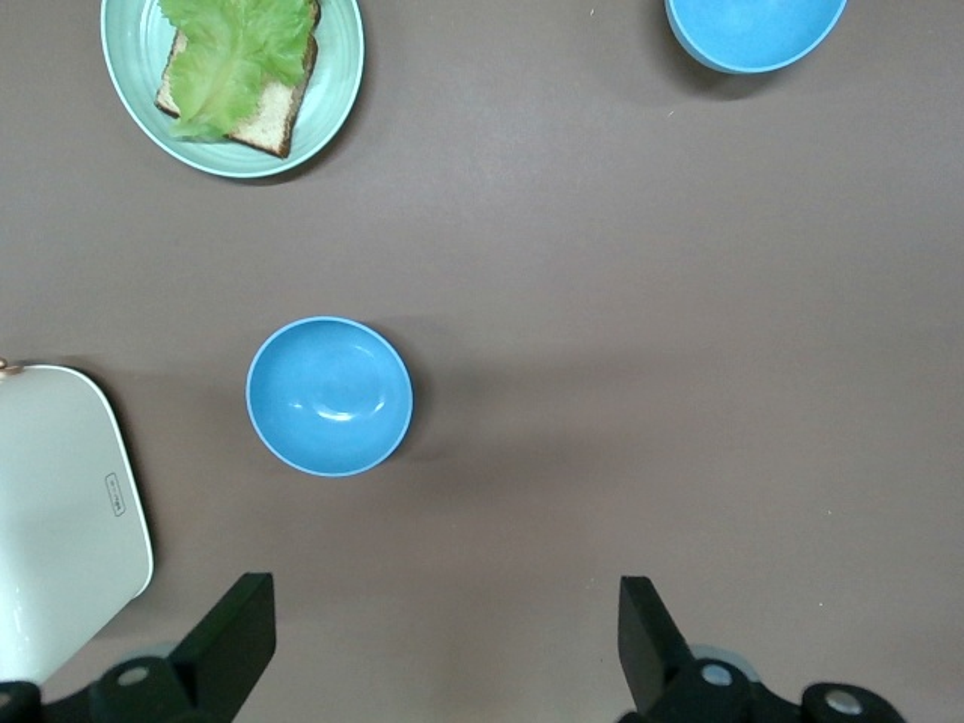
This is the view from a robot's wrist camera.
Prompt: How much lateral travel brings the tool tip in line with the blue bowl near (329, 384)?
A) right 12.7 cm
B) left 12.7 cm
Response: B) left 12.7 cm

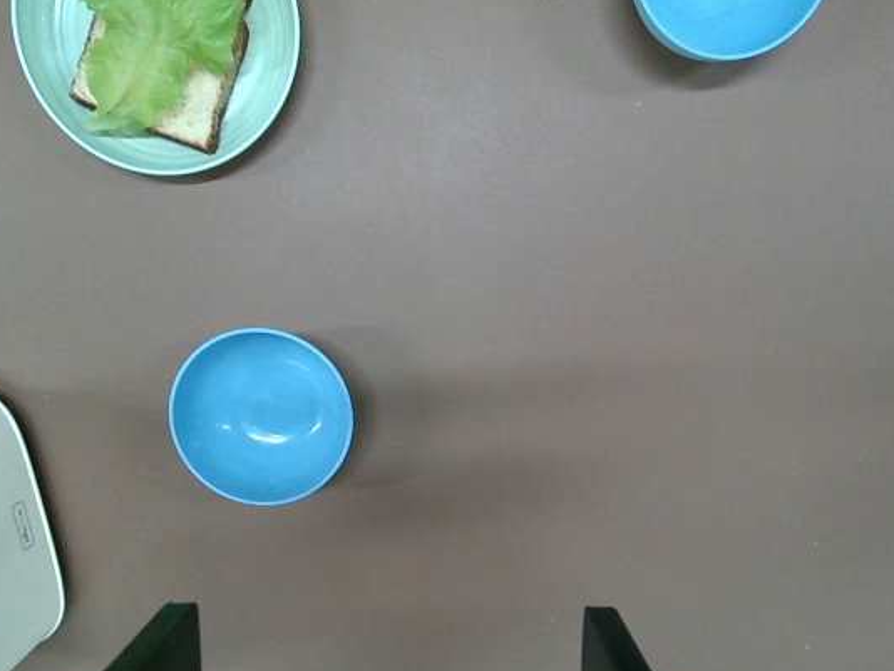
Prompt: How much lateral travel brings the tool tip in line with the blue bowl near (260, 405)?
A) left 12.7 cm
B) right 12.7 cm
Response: A) left 12.7 cm

